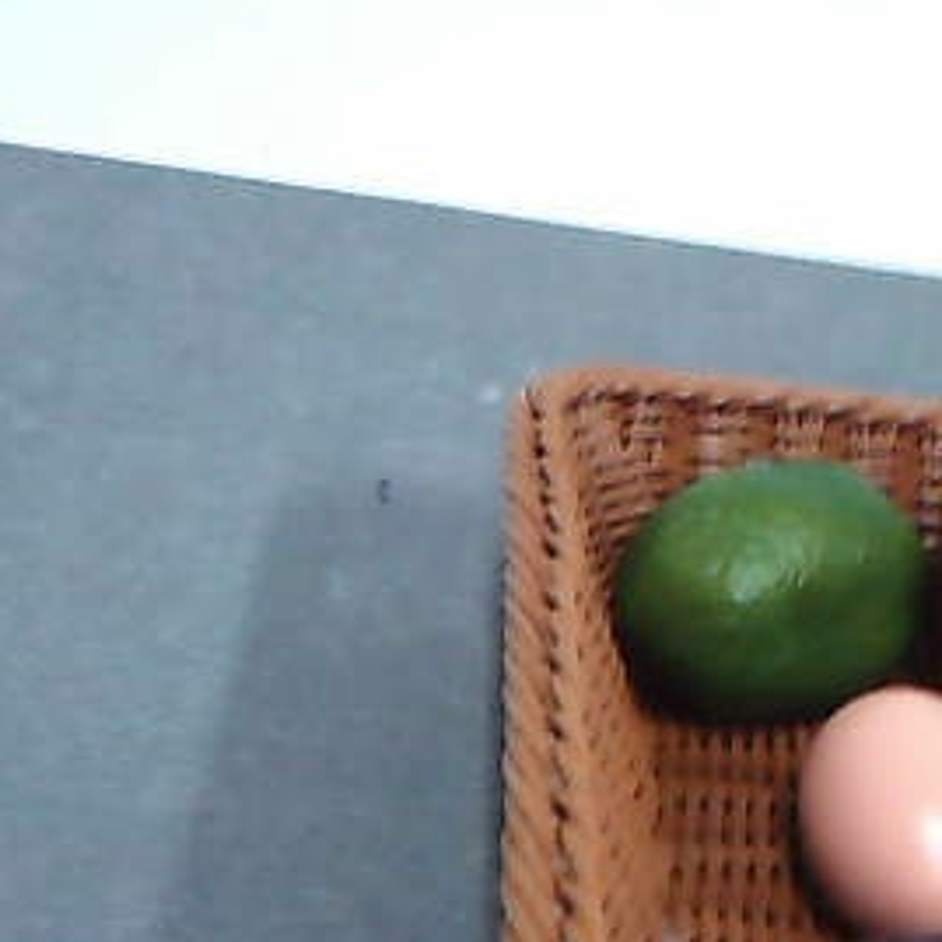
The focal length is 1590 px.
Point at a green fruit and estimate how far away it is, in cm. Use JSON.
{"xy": [775, 579], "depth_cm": 34.1}
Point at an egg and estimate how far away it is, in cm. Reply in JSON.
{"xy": [908, 807], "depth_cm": 29.3}
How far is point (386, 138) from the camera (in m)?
0.687
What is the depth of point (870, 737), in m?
0.311
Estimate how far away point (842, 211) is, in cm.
72.5
